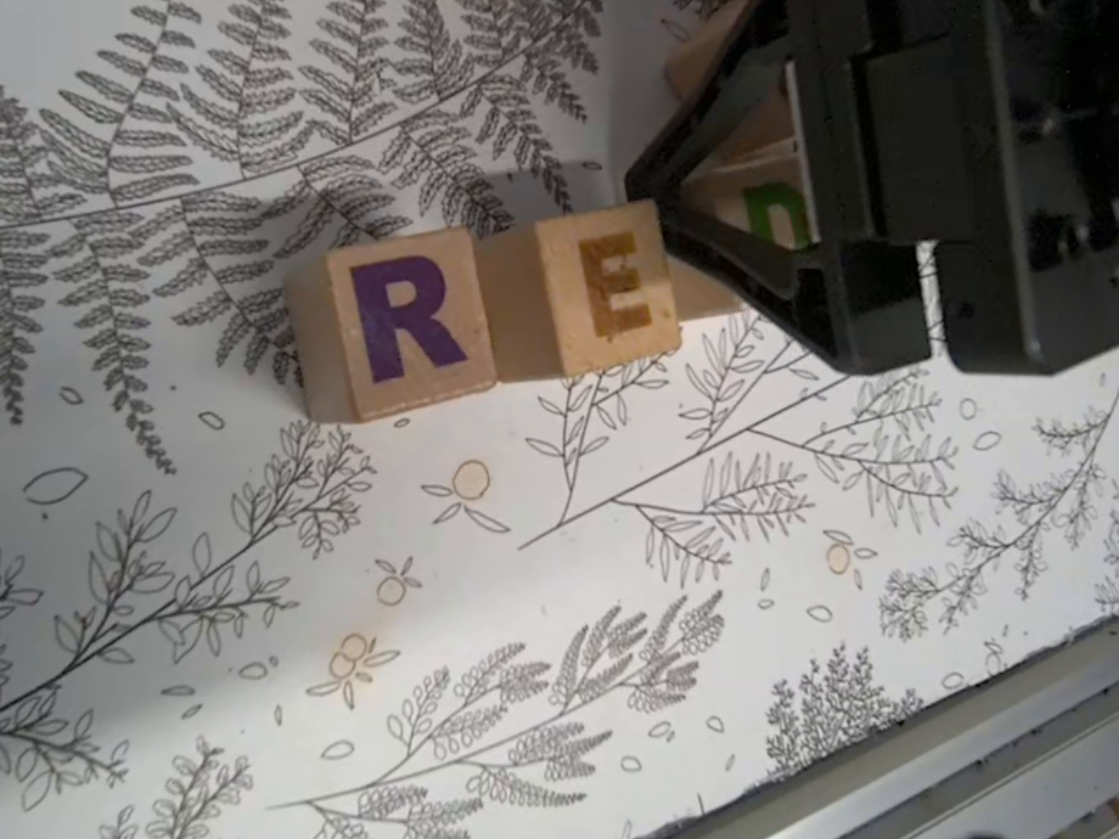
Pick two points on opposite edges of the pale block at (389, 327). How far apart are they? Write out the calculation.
Actual size ≈ 2.9 cm
Opposite edges: (373, 241), (406, 409)
Size in the image = sqrt((406 - 373)^2 + (409 - 241)^2) = 171 px
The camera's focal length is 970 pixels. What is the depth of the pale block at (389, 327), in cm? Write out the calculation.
Depth = focal length * actual size / size in the image = 970 * 2.9 / 171 = 16.5 cm
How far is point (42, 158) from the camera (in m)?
0.179
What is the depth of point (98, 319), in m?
0.181
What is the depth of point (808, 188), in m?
0.154
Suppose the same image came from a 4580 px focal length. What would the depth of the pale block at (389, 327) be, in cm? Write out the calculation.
Depth = focal length * actual size / size in the image = 4580 * 2.9 / 171 = 77.7 cm
